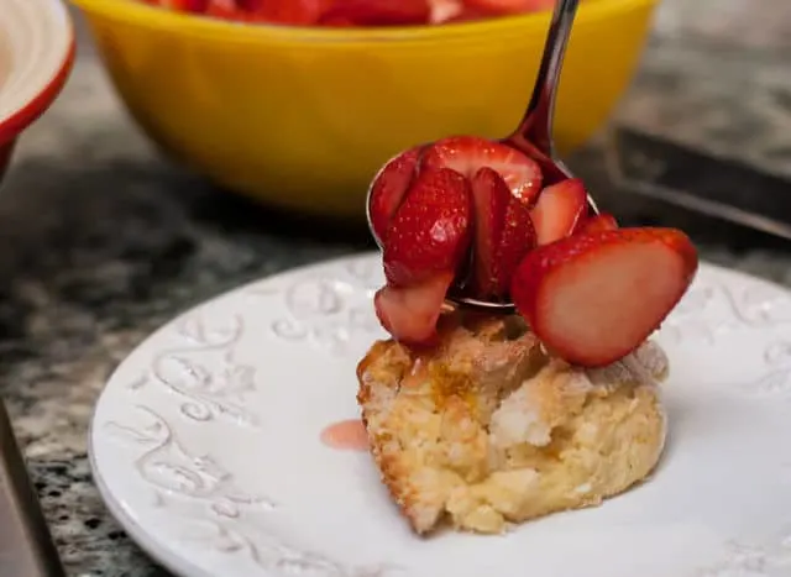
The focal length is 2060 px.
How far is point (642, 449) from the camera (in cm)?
47.7
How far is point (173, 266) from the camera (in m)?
0.63
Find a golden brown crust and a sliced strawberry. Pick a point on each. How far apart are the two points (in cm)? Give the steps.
Golden brown crust: pixel (503, 425), depth ≈ 47.1 cm
Sliced strawberry: pixel (602, 290), depth ≈ 46.3 cm
Difference in the image plane ≈ 3.8 cm
Depth difference = 47.1 - 46.3 = 0.8 cm
Distance = sqrt(difference in the image plane^2 + depth difference^2) = sqrt(3.8^2 + 0.8^2) = 3.9 cm
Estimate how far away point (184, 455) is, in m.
0.48
